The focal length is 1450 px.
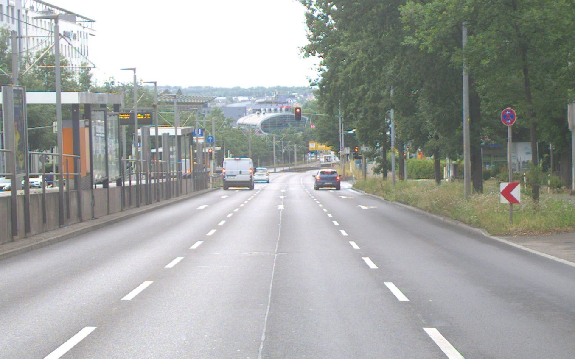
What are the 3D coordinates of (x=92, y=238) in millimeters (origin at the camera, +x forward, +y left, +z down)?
(32198, 4314, 1310)

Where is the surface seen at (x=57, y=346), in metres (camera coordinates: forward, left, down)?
(12.90, 2.04, 1.47)

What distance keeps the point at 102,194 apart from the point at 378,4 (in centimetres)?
1018

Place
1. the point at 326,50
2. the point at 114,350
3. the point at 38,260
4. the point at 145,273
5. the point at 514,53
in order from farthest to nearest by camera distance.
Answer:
the point at 326,50, the point at 514,53, the point at 38,260, the point at 145,273, the point at 114,350

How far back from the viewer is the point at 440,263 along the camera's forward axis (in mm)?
24650

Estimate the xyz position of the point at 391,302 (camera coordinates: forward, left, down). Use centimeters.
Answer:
(1713, -122, 145)

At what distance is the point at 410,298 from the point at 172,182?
4670 centimetres

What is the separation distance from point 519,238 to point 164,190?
2813 cm

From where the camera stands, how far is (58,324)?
14678mm

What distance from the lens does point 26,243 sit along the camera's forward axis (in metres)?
28.3

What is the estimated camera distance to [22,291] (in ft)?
60.6

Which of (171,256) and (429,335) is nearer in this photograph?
(429,335)

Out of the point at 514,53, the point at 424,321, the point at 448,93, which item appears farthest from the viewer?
the point at 448,93

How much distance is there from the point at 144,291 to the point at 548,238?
15.7 meters

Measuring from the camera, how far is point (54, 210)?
108 feet

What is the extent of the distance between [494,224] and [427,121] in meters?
22.8

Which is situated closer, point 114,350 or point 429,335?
point 114,350

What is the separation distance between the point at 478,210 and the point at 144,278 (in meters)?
20.1

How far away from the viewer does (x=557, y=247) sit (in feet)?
95.2

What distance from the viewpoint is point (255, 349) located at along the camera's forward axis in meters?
12.7

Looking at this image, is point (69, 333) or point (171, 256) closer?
point (69, 333)

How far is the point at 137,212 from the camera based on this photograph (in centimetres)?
4512

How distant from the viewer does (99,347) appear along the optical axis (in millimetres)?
12773
